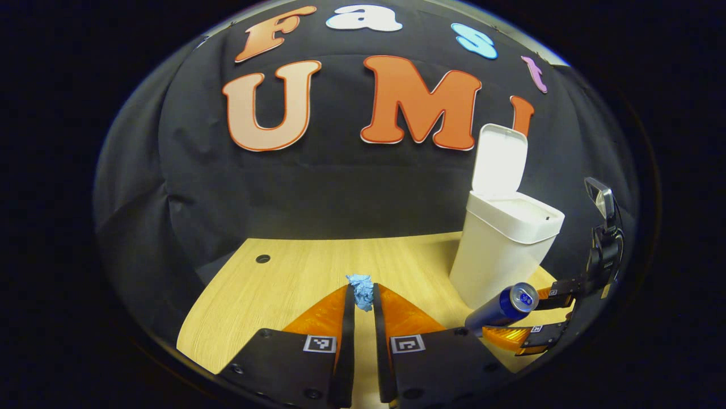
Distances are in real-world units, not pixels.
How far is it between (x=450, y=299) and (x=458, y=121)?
22.61 inches

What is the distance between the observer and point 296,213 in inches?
21.86

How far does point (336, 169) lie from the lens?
498 millimetres

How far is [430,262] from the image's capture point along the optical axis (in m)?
0.531

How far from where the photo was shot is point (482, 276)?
0.312 metres

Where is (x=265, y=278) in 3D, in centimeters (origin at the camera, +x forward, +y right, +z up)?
(43.5, -28.0, -22.8)

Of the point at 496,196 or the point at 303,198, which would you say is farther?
the point at 303,198

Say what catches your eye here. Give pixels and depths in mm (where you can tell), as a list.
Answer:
- can [502, 307]
- light wood-grain desktop [295, 278]: 452 mm
- bin [499, 250]: 272 mm

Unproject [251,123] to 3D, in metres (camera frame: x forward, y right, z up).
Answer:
(0.389, -0.314, 0.273)

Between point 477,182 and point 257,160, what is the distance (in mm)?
608

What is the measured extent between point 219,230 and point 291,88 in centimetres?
58.2

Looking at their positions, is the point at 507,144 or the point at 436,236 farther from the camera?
the point at 436,236

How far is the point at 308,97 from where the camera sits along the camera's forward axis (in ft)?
1.243

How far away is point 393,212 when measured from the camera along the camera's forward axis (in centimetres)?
58.6

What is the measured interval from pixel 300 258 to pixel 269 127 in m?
0.456

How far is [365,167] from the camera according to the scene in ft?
1.652

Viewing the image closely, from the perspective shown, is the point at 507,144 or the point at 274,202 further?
the point at 274,202

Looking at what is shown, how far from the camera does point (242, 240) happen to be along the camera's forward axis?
577 millimetres
